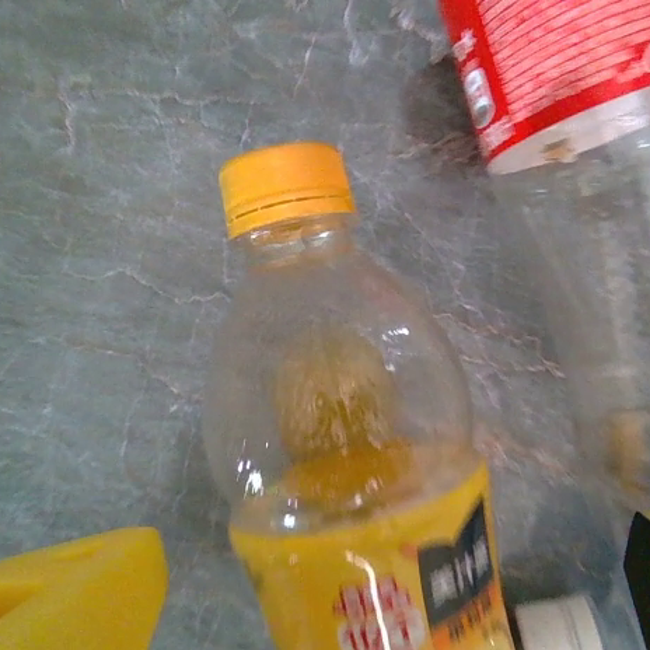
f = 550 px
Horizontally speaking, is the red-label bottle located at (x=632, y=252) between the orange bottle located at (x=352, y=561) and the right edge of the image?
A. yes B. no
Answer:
A
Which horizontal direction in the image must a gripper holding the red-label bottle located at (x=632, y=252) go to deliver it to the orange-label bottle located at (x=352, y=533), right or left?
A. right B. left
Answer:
B
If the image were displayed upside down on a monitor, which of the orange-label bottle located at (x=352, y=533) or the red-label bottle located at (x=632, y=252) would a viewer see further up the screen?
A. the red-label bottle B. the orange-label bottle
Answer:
B
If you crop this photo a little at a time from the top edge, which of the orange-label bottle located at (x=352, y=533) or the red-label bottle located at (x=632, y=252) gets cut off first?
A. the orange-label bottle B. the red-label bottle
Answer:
B
